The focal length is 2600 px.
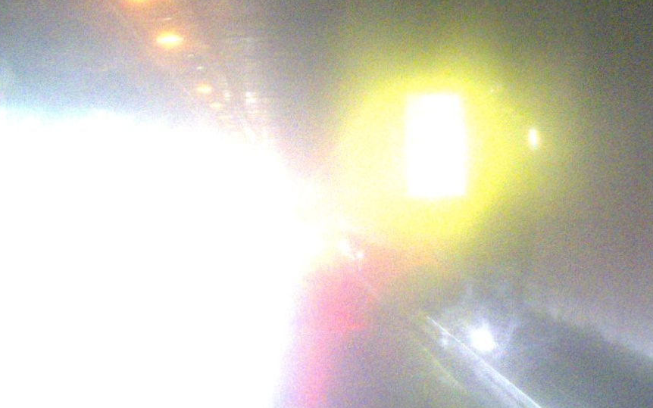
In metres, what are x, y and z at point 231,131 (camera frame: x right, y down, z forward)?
(-2.72, -2.06, 74.30)

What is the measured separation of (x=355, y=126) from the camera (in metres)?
74.3

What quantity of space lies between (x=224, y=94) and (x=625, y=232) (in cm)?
1208

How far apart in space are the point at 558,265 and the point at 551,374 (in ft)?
10.2

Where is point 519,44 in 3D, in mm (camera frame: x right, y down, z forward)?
(5486, -4524, 74071)

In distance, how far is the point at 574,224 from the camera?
2914 inches

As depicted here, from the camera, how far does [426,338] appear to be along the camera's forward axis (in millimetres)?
74191

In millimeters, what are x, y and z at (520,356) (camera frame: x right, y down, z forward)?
(5527, 4336, 73978)

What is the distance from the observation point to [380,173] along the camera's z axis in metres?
74.3

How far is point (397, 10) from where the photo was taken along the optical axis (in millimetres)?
74165

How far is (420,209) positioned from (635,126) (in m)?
6.56

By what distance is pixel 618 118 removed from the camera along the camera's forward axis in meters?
73.9

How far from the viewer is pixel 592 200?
243ft

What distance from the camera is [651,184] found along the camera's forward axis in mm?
73802

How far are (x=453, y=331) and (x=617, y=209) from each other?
5.83 metres

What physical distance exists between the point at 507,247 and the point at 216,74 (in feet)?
31.8

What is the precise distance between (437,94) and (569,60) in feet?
12.7

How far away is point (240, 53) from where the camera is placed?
74.1 meters
